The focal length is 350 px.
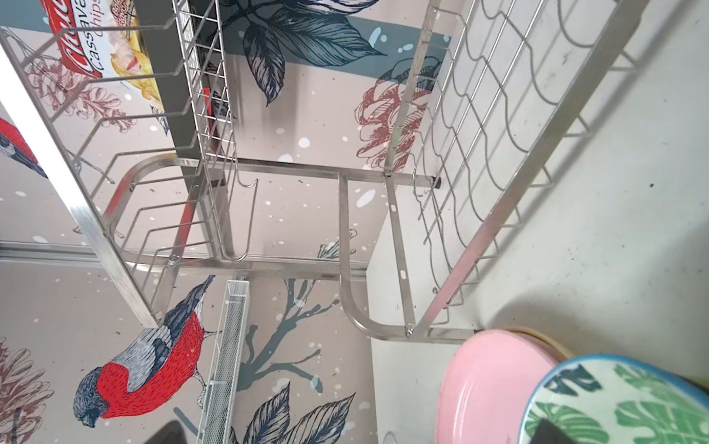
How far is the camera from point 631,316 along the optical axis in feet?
0.666

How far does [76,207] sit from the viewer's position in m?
0.202

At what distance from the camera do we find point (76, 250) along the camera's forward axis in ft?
2.973

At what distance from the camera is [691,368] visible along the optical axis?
0.169 meters

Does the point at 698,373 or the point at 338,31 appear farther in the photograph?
the point at 338,31

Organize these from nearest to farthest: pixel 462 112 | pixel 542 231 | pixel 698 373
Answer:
pixel 698 373 < pixel 542 231 < pixel 462 112

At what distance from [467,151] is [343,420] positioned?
2.183 feet

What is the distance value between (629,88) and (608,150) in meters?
0.036

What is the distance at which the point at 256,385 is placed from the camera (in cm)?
81.5

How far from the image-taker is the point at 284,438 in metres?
0.762

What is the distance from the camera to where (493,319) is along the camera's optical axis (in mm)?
346

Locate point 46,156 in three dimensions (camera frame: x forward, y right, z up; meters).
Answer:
(0.177, -0.154, 0.030)

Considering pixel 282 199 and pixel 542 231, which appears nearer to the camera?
pixel 542 231

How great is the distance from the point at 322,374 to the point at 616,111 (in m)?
0.799

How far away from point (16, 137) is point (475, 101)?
83.3cm

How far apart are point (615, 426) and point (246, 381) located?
82.3 centimetres

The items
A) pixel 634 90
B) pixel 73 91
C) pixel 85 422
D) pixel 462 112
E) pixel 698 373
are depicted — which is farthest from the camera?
pixel 85 422

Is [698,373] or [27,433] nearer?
[698,373]

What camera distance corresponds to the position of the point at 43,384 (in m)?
0.747

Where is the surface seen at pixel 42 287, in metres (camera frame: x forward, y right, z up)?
(0.860, -0.773, -0.154)

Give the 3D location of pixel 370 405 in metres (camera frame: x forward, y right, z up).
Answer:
(0.828, 0.039, -0.424)

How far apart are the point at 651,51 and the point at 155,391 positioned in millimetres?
963

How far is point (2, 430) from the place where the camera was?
68.9cm
